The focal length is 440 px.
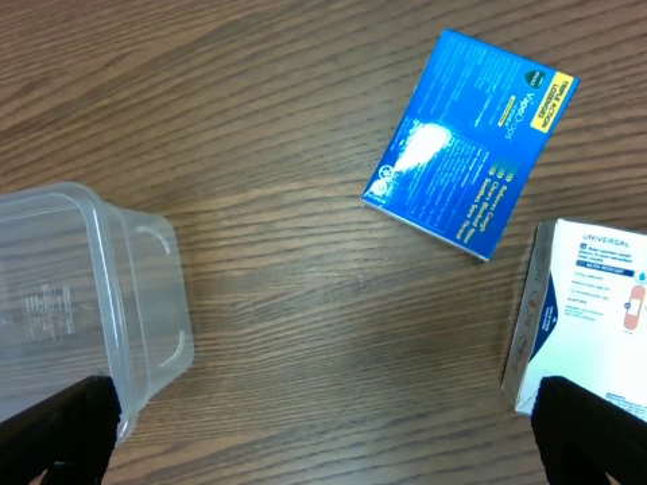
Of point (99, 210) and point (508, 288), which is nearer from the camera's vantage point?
point (99, 210)

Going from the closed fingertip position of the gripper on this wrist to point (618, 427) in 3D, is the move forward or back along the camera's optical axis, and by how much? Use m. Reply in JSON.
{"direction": "back", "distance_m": 0.026}

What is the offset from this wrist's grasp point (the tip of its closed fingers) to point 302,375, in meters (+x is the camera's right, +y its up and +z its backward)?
(-0.013, -0.055, -0.199)

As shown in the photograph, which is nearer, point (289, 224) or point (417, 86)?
point (417, 86)

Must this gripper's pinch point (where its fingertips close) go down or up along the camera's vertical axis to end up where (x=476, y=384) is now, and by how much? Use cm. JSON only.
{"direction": "down", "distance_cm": 5.5}

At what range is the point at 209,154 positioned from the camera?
304 millimetres

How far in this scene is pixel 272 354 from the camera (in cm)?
29.7

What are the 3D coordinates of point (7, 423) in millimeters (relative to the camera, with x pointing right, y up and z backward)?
(-51, -30, -70)

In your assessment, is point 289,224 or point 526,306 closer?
point 526,306

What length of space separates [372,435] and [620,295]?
0.553 feet

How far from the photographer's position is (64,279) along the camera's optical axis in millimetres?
321

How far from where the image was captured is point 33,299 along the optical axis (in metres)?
0.325

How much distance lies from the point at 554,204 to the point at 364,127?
0.128 metres

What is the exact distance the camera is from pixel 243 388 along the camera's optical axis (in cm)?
30.0

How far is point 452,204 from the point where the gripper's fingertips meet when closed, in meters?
0.182

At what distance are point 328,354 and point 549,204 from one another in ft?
0.556

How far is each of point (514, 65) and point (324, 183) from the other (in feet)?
0.432

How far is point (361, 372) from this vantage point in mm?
288

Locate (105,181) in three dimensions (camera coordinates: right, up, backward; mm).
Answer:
(-159, 45, -316)

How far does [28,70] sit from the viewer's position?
0.326m

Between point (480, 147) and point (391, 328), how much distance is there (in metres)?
0.124

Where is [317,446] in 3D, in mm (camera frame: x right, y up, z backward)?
(-4, -137, -292)

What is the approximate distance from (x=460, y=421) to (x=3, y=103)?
0.403 m

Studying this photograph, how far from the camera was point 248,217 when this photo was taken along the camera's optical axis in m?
0.300

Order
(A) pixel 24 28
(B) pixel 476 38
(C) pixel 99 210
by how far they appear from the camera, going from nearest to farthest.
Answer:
(C) pixel 99 210
(B) pixel 476 38
(A) pixel 24 28

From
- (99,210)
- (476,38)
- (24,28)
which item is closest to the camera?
(99,210)

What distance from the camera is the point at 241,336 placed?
0.985 ft
